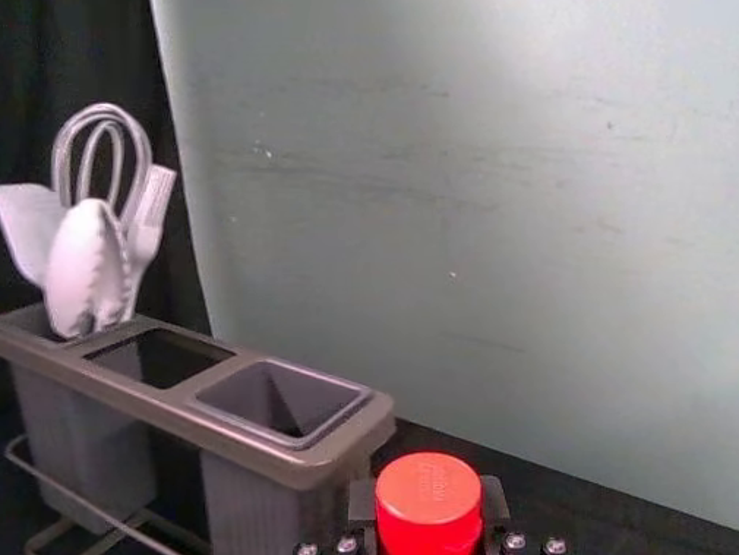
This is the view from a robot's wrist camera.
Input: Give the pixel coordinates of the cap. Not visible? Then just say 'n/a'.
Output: (x=428, y=516)
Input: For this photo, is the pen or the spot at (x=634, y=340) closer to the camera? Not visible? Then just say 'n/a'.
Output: n/a
